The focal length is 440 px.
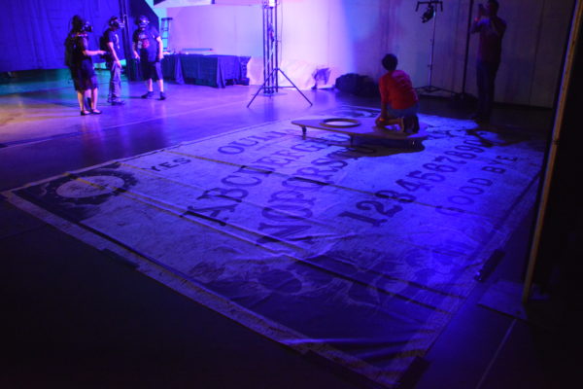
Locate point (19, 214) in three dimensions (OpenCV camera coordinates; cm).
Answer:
(-211, 16, 340)

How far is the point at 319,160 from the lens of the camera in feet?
15.3

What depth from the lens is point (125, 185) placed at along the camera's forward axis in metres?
3.99

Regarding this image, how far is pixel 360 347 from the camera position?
1.95 m

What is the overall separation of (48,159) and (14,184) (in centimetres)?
86

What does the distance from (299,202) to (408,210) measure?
0.85m

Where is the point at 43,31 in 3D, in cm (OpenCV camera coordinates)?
(-673, -441, 1186)

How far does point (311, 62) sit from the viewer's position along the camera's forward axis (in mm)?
10594

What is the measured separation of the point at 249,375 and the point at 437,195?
2432mm

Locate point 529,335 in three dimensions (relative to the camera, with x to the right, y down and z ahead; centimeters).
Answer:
(109, 64, 201)

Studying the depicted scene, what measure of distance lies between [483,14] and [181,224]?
5324 millimetres

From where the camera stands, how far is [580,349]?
191 centimetres

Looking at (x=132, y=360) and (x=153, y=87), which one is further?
(x=153, y=87)

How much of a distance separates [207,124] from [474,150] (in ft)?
12.1

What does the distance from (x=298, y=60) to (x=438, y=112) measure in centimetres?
451

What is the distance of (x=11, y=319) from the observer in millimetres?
2191

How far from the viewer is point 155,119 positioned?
6934 millimetres

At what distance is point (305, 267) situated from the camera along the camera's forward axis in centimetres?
261

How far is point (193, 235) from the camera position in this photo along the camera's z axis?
9.88ft

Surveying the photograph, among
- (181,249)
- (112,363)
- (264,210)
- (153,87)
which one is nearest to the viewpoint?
(112,363)

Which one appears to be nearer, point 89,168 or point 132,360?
point 132,360

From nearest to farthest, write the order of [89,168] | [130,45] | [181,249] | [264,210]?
1. [181,249]
2. [264,210]
3. [89,168]
4. [130,45]

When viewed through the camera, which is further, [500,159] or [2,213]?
[500,159]
